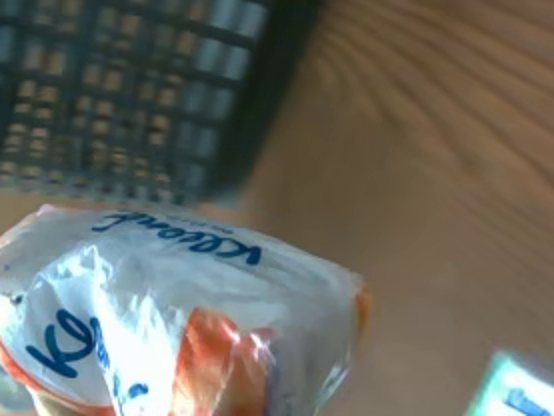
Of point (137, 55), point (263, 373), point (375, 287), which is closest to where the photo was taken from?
point (263, 373)

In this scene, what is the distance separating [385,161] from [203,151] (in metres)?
0.22

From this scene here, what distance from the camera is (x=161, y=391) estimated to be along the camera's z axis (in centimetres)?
6.9

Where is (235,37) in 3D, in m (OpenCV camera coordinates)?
(-0.035, -0.137, 0.532)

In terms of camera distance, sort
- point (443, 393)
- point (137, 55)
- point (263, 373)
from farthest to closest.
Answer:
point (137, 55), point (443, 393), point (263, 373)

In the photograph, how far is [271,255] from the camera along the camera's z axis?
89 mm

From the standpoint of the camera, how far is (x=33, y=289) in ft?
0.28

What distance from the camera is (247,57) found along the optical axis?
0.54 metres

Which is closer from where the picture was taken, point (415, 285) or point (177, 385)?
point (177, 385)

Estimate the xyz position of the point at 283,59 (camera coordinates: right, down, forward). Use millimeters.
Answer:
(3, -124, 556)

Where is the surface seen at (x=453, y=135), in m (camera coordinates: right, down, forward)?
(0.085, -0.036, 0.338)

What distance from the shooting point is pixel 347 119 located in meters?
0.45

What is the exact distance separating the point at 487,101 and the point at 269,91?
270 millimetres

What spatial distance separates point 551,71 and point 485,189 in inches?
2.16

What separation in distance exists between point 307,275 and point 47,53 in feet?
1.50

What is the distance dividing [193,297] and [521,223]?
0.769ft

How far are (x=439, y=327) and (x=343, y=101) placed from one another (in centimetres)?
20.3

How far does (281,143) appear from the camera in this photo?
55.2 centimetres

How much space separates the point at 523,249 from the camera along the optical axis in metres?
0.28

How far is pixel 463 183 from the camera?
1.056 ft

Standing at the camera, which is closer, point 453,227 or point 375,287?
point 453,227

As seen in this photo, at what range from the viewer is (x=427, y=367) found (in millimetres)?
310
